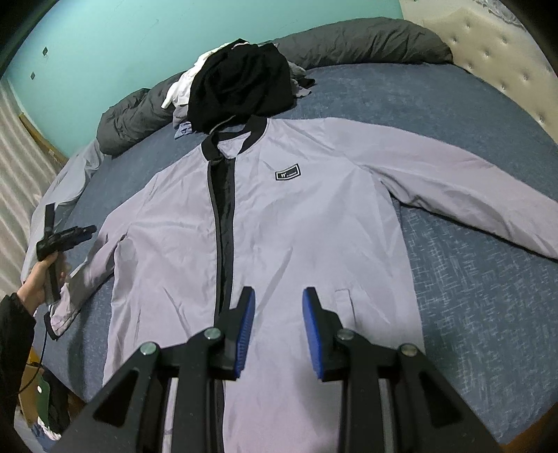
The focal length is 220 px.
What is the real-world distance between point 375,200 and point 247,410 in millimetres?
289

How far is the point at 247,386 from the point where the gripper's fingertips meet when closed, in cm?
13.9

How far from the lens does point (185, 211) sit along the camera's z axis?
1.195ft

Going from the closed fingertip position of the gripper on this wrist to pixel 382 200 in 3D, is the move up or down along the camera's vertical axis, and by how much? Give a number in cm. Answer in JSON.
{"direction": "up", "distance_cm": 7.9}

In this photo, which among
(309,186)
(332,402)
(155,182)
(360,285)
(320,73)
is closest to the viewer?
(332,402)

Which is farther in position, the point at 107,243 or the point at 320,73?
the point at 320,73

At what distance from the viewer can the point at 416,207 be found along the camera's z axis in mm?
256

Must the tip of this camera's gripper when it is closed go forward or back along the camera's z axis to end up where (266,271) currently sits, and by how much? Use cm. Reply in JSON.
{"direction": "forward", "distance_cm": 12.5}

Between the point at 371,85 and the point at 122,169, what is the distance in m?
0.95

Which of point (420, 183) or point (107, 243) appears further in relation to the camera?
point (107, 243)

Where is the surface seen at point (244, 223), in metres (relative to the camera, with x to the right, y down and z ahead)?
(-0.043, -0.014, 0.308)

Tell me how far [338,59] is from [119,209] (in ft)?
2.87

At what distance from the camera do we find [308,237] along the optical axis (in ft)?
0.85

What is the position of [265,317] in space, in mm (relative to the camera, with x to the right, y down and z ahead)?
(-10, 92, 224)

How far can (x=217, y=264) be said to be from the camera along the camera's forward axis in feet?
0.93

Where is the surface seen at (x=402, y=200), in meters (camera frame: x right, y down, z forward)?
(0.175, -0.045, 0.255)

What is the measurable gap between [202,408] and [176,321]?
9.68 inches

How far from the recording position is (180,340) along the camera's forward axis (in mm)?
232

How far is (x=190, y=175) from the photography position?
0.42 meters

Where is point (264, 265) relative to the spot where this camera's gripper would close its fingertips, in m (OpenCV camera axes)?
(-0.013, 0.002, 0.130)

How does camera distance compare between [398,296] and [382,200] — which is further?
[382,200]

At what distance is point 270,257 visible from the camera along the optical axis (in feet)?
0.86

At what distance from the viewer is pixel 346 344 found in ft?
0.23

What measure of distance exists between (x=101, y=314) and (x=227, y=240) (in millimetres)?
330

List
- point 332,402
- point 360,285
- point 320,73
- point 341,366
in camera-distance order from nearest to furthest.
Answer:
point 341,366 < point 332,402 < point 360,285 < point 320,73

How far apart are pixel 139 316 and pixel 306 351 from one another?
0.26 m

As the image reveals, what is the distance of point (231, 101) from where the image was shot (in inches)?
19.49
